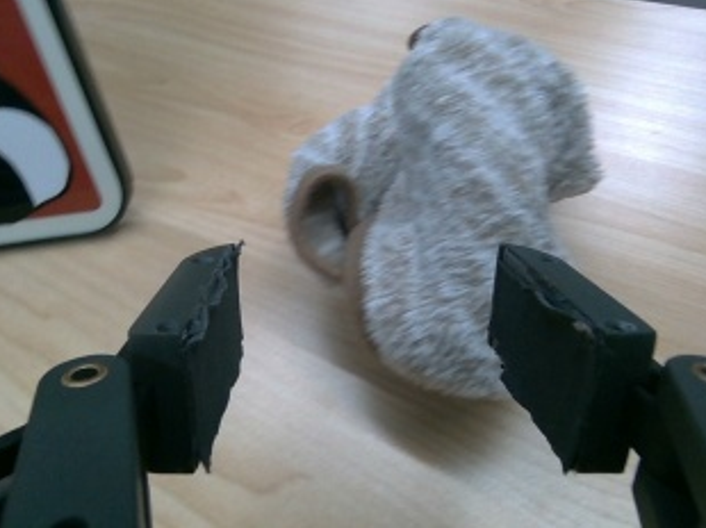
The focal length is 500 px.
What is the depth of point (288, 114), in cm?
28.3
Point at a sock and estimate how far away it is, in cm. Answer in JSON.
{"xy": [461, 221], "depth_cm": 13.9}
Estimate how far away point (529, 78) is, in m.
0.15
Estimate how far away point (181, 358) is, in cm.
6.8
